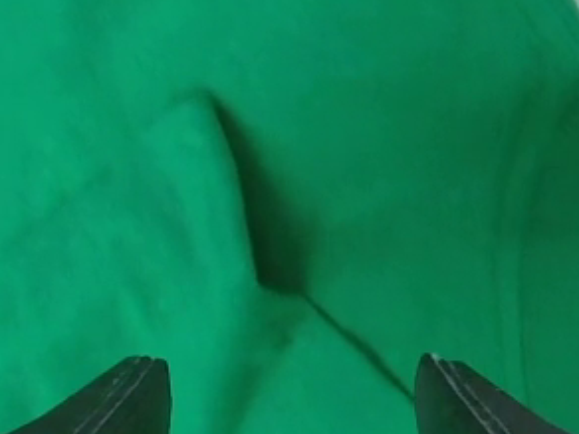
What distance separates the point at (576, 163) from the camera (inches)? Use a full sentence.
The camera is separated from the point at (576, 163) by 7 inches.
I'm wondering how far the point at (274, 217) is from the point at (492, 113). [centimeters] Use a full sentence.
The Euclidean distance from the point at (492, 113) to the point at (274, 217) measures 6 centimeters.
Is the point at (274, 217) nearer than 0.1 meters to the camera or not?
Nope.
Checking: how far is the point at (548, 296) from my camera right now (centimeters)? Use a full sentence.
The camera is separated from the point at (548, 296) by 18 centimeters.
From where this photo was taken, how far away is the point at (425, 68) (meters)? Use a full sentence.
The point at (425, 68) is at a depth of 0.17 meters.
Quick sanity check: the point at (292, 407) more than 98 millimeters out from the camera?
Yep.
